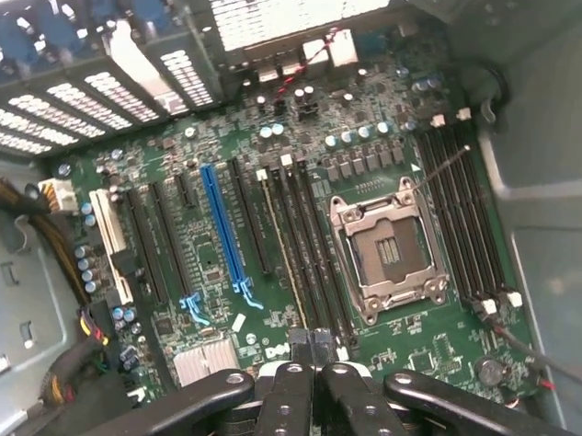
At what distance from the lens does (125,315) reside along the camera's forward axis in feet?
0.88

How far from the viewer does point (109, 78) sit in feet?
0.62

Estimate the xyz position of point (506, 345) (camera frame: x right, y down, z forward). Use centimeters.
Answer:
(17.0, 10.1, 28.2)

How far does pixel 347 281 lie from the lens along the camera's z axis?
10.93 inches

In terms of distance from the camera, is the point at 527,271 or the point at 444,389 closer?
the point at 444,389

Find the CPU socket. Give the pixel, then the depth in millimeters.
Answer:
[388, 249], 278 millimeters

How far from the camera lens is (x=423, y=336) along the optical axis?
0.28m

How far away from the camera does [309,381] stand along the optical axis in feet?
0.33

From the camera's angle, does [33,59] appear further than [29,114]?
No

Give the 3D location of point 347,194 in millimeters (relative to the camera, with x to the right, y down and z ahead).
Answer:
(43, -18, 279)

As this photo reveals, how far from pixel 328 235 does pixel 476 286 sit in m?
0.12

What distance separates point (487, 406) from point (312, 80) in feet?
0.81

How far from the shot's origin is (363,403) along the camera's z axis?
0.280 ft

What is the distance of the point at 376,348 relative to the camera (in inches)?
11.00

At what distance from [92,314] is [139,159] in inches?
4.63

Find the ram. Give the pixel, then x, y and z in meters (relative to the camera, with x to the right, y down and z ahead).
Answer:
[284,249], at (-0.005, 0.024, 0.276)

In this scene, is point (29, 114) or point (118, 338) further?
point (118, 338)

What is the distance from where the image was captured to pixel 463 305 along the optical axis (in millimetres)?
279

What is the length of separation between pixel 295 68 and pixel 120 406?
10.46 inches
